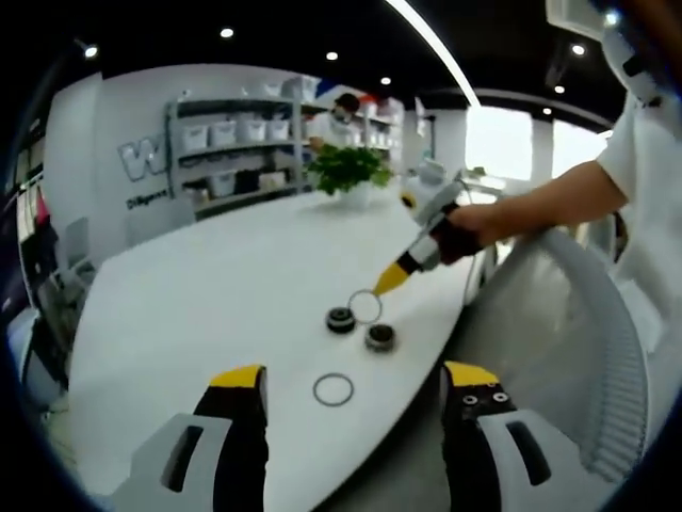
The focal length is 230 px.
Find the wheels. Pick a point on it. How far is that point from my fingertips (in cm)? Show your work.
Where the fingertips would meet: pixel (354, 367), depth ≈ 11.6 cm
Wheels: pixel (341, 319), depth ≈ 31.0 cm
Forward = object depth - fingertip depth = 31.0 - 11.6 = 19.4 cm
Right of the fingertips ≈ -1.2 cm
Down from the fingertips ≈ 2.2 cm
Straight-line distance = sqrt(forward^2 + right^2 + down^2) = sqrt(19.4^2 + (-1.2)^2 + 2.2^2) = 19.6 cm
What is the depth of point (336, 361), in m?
0.264
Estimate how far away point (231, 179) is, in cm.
210.4
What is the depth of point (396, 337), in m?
0.297
